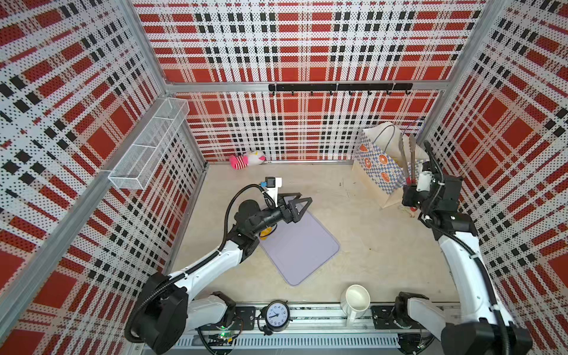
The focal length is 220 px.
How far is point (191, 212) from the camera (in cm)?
103.7
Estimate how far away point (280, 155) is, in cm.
126.8
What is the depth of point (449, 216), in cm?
51.0
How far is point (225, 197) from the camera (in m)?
1.08
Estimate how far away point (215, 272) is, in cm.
50.9
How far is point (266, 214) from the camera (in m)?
0.65
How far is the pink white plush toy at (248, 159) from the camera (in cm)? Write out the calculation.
Endpoints: (230, 163), (265, 155)
Real size: about 18.8 cm
Apparent size = sqrt((265 - 230)^2 + (163 - 155)^2) = 36 px
Distance from the camera = focal length * real size / apparent size = 220 * 18.8 / 36 = 114.9 cm
